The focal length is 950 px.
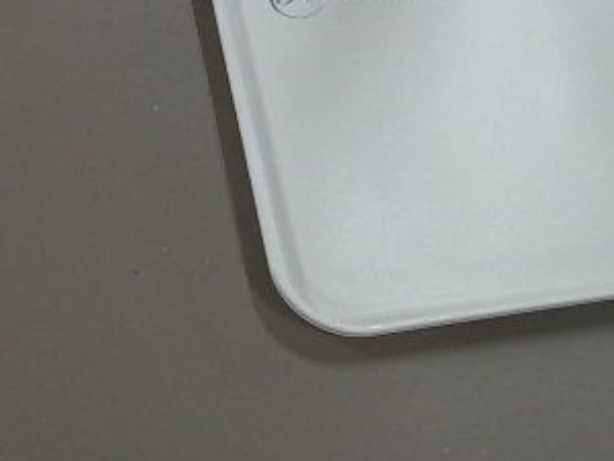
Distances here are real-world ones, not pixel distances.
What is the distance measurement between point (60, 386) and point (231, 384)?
0.199 feet

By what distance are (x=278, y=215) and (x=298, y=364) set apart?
6.2 cm

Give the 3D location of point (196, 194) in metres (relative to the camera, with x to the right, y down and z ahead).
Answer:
(-0.044, -0.014, 0.382)

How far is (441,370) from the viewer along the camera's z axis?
1.217 ft

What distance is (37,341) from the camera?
0.343 m

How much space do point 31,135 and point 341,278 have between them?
13.5 centimetres

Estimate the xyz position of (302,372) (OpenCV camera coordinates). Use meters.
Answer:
(-0.001, 0.053, 0.359)

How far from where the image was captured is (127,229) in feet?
1.211

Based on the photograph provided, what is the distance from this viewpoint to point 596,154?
0.434 metres

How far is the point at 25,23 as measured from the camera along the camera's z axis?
0.401 meters

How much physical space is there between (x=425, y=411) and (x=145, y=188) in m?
0.140

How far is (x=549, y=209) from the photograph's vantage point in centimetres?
41.5

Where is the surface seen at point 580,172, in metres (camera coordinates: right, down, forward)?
(0.124, -0.026, 0.428)

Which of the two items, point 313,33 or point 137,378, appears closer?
point 137,378

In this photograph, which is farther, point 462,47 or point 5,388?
point 462,47

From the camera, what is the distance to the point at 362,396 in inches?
14.15

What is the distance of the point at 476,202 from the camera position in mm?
408

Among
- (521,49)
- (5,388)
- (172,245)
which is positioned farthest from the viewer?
(521,49)

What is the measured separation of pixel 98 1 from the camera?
0.414m

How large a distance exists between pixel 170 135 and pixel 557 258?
17.2 centimetres

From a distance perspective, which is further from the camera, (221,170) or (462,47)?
(462,47)

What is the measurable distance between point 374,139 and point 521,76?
8.6 cm

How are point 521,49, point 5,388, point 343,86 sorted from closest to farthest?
point 5,388 → point 343,86 → point 521,49
